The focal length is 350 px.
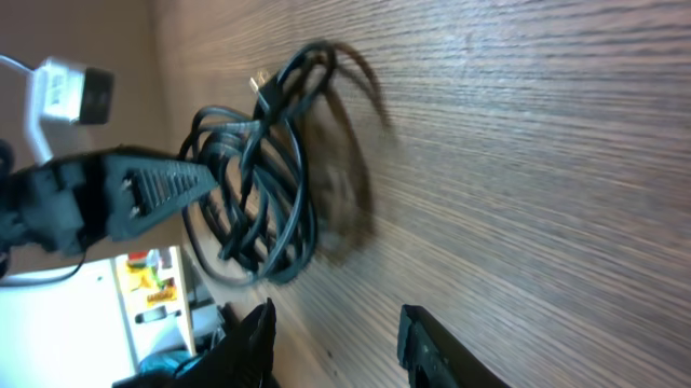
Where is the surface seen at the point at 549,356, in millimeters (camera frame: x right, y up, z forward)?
(76, -60, 127)

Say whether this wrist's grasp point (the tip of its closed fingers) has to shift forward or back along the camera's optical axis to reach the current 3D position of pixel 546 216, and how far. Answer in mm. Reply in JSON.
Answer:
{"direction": "forward", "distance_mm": 24}

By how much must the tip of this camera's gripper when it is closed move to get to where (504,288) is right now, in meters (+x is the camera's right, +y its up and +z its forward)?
(0.064, -0.003, 0.043)

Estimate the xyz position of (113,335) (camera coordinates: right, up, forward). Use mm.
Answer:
(-1433, -898, 2176)

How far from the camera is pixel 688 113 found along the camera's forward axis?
8.6 centimetres

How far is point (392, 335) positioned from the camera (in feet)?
0.67

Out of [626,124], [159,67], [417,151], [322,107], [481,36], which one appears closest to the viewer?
[626,124]

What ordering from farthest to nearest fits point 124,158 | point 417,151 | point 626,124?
point 124,158, point 417,151, point 626,124

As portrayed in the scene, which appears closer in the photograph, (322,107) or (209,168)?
(322,107)

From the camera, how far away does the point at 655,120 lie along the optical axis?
91mm

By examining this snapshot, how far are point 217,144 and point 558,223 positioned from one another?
21.1cm

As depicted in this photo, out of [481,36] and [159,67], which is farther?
[159,67]

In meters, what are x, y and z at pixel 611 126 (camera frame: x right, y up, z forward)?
(0.077, 0.019, 0.099)

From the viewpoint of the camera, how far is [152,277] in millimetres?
1927

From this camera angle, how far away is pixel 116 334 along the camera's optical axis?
7.161ft

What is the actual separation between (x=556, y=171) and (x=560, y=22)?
0.151ft

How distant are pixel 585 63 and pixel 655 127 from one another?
0.03 m

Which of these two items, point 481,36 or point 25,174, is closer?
point 481,36

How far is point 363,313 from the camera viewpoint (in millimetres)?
229

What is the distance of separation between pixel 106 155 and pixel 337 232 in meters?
0.17

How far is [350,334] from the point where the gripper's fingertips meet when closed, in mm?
166

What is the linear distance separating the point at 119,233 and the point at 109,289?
232.2cm

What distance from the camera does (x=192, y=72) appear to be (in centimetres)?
49.8

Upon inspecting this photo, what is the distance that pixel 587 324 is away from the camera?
11.4 centimetres

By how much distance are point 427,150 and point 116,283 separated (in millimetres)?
2440

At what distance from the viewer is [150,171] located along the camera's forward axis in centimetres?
25.4

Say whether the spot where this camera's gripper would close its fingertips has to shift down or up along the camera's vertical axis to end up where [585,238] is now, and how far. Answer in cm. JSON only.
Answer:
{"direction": "up", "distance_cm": 2.0}
